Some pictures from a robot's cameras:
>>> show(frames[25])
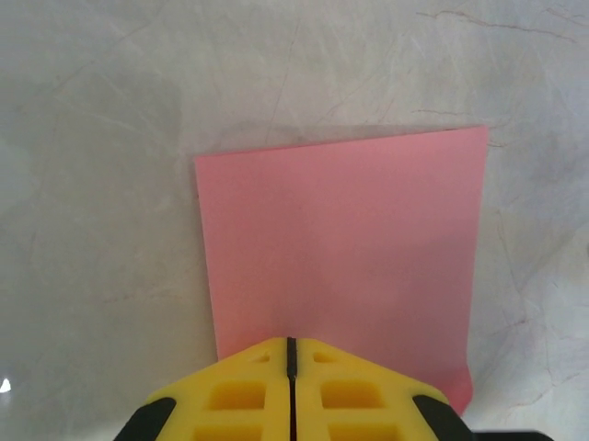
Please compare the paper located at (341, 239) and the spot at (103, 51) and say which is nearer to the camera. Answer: The spot at (103, 51).
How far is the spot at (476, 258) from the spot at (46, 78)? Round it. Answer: 5 inches.
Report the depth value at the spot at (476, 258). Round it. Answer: 5 inches.
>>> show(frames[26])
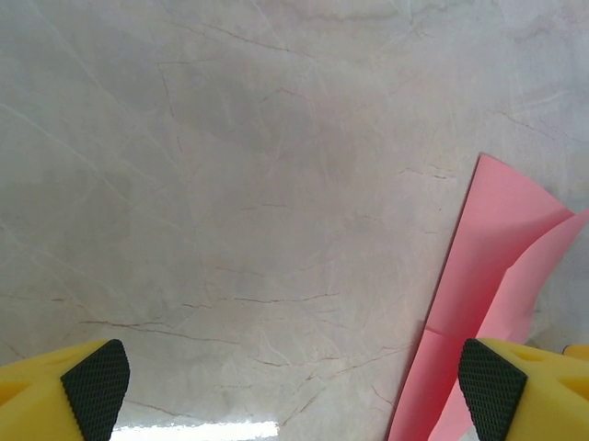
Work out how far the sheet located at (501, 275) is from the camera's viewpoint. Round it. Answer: 8 inches.
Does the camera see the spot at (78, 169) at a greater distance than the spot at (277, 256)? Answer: No.
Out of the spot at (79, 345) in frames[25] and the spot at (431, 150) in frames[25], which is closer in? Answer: The spot at (79, 345) in frames[25].
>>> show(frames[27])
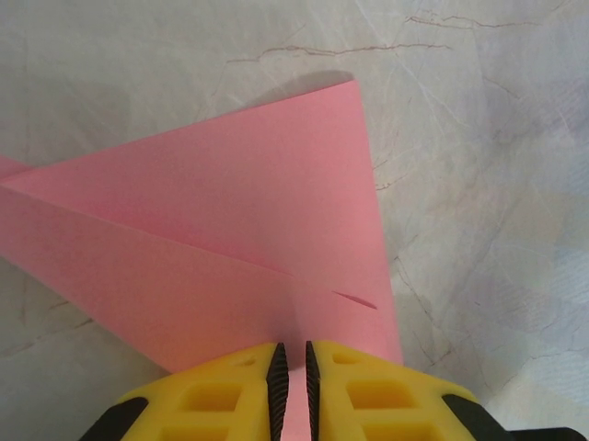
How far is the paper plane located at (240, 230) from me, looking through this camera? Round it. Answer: 3 inches.
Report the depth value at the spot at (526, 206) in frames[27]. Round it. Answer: 6 inches.
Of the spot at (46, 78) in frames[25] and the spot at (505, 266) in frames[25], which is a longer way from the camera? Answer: The spot at (505, 266) in frames[25].
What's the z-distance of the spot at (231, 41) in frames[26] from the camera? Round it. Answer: 5 inches.
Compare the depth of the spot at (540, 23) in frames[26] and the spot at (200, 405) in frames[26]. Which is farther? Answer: The spot at (540, 23) in frames[26].
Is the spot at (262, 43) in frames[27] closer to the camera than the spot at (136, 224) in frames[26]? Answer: Yes.
